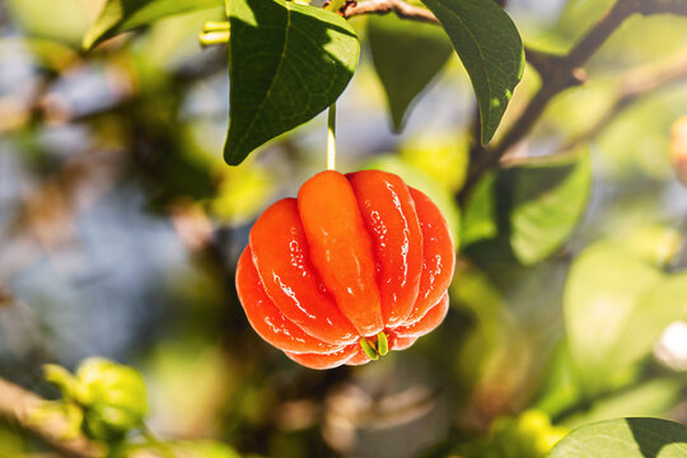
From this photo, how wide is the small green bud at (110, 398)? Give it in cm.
It measures about 1.0 centimeters.
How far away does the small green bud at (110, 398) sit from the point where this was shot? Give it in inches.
The depth is 5.6 inches.
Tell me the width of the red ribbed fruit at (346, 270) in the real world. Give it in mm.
Just about 26 millimeters.
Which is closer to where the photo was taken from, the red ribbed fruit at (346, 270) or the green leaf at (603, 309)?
I'd say the red ribbed fruit.
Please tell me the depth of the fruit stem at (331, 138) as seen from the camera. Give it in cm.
Roughly 11.7 centimeters.
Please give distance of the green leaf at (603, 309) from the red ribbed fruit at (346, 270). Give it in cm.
Roughly 5.1 centimeters in a straight line.
